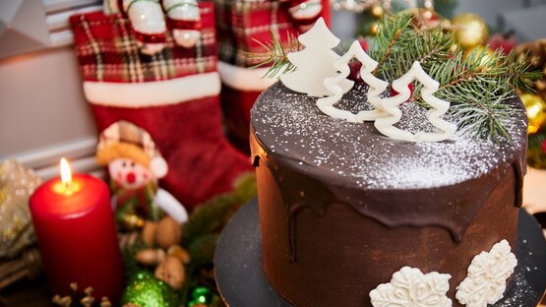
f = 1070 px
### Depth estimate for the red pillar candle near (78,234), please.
Looks like 965 mm.

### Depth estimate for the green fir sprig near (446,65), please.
Looks like 849 mm.

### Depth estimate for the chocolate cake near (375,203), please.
Looks like 764 mm.

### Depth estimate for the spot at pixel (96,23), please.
Looks like 1022 mm.

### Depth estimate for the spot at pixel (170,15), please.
Looks like 1000 mm.

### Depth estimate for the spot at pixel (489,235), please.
Looks like 807 mm.

